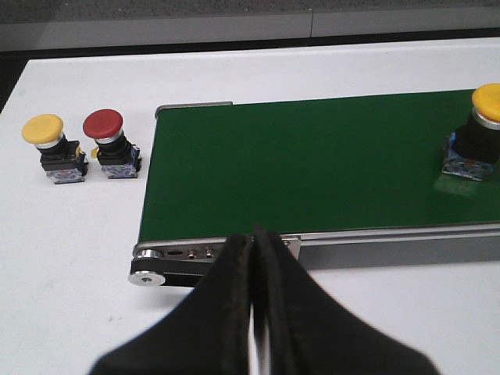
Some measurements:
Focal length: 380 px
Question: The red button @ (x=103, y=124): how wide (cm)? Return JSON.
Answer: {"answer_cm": 3.7}

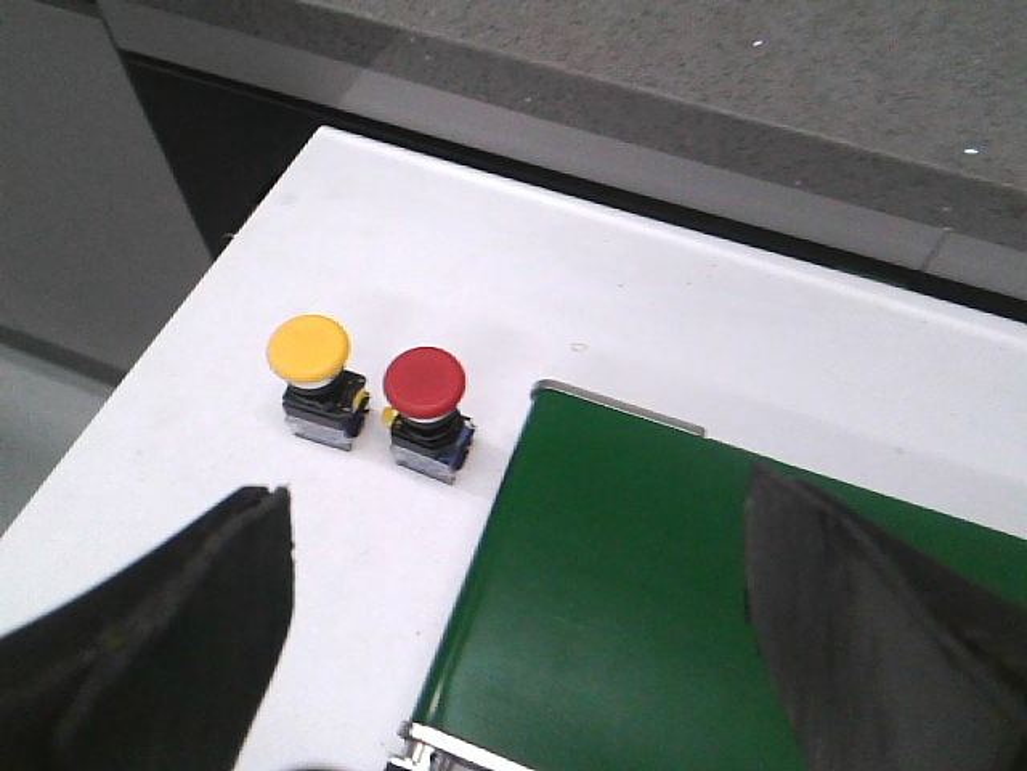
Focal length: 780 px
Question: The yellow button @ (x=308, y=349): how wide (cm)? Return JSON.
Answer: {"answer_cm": 3.8}

